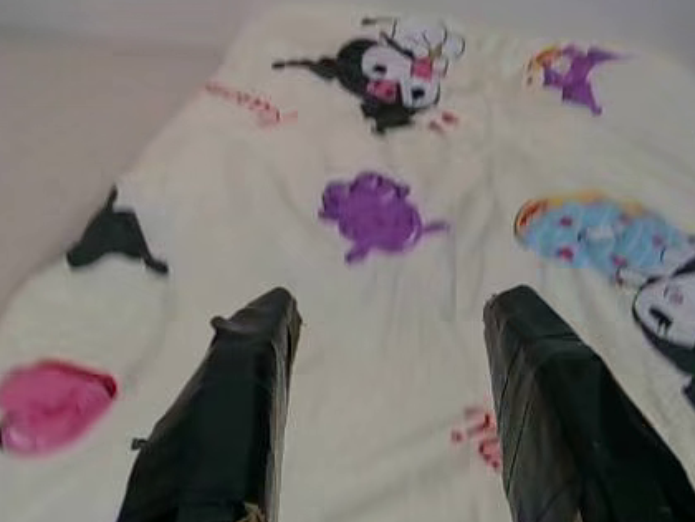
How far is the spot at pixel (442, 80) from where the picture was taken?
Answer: The depth is 82.9 centimeters.
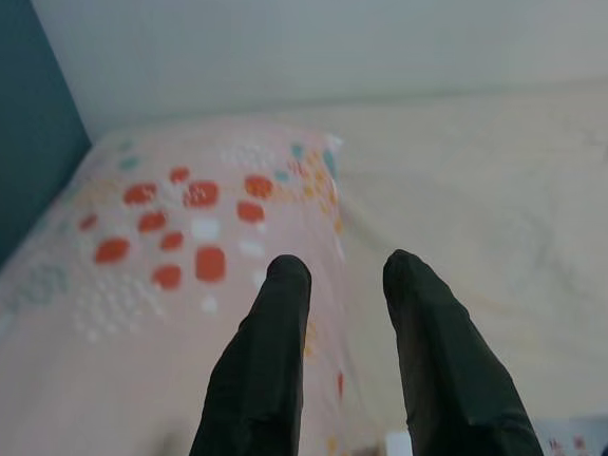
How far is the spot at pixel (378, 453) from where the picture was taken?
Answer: The depth is 35.7 centimeters.
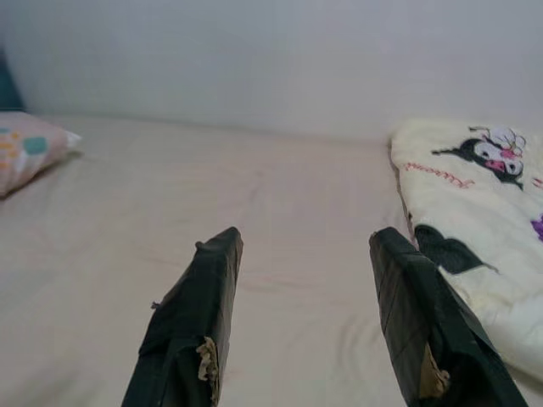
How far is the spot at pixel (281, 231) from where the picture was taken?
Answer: The depth is 66.6 centimeters.
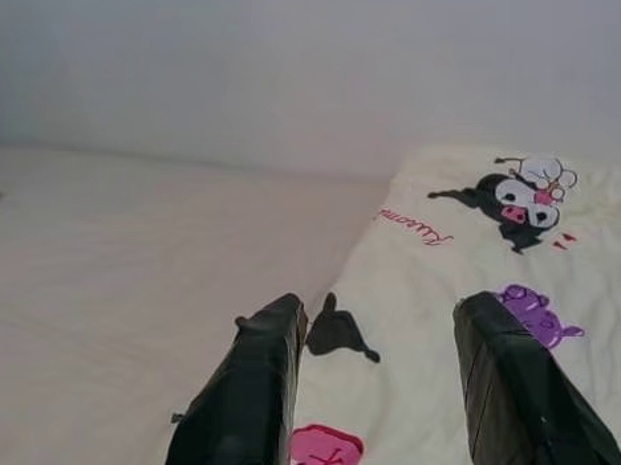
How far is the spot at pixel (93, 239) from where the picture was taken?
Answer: The depth is 98.7 centimeters.
